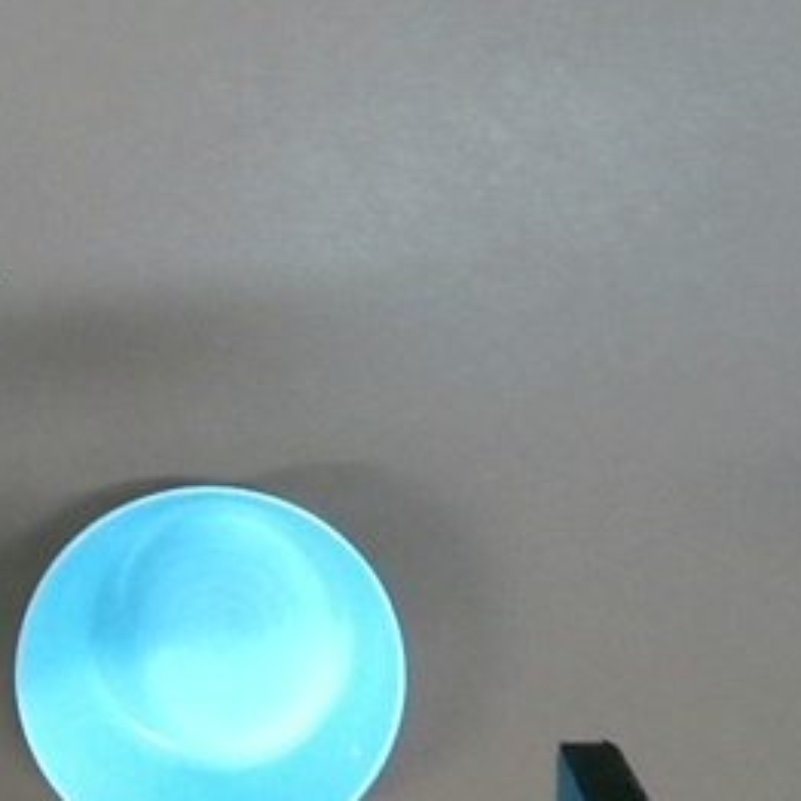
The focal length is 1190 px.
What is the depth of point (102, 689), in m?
0.396
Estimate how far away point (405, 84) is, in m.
0.390
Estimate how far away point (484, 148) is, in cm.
39.1
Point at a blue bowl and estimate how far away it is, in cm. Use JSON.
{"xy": [209, 671], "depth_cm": 39.8}
